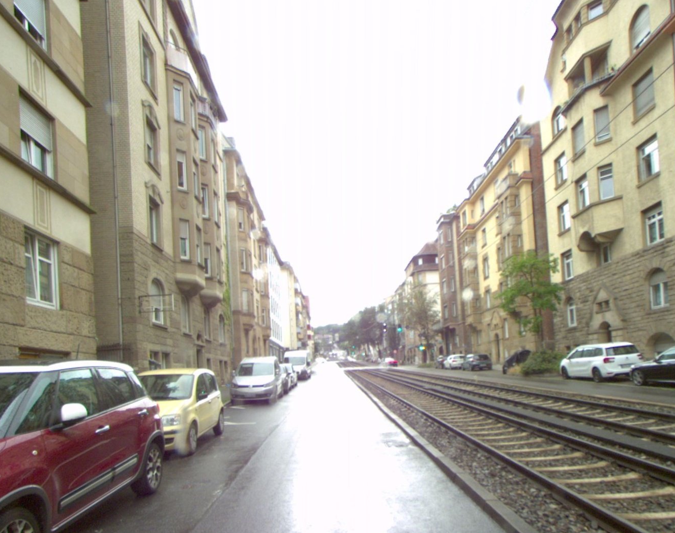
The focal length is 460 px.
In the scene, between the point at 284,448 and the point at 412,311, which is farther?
the point at 412,311

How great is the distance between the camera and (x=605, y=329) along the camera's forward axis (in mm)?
27503

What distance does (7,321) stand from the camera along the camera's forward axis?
973cm

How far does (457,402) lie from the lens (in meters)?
15.8

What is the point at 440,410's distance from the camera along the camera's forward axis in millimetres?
14073

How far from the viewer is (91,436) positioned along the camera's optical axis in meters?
4.08

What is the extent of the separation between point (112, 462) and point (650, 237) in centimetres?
2726

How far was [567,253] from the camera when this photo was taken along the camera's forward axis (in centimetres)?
3268

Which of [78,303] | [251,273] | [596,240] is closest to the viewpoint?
[78,303]

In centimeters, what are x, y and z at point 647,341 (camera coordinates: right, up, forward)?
(1587, -389, 2353)

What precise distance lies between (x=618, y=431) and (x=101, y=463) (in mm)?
8698

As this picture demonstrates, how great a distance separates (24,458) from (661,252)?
27.0 m

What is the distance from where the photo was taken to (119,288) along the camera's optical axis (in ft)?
54.1

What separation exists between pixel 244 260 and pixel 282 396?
22.2 m

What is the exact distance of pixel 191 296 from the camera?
22890 millimetres

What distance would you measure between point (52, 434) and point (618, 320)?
2872 cm

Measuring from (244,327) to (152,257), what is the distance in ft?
60.2

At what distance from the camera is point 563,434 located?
8486 mm

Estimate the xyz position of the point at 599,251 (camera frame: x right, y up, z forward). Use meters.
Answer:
(15.68, 0.74, 28.62)

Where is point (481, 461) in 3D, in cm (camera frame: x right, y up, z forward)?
(230, -308, 691)

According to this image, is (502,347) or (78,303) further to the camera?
(502,347)

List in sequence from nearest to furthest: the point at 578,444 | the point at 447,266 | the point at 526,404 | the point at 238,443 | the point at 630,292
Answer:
the point at 578,444 → the point at 238,443 → the point at 526,404 → the point at 630,292 → the point at 447,266

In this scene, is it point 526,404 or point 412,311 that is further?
point 412,311
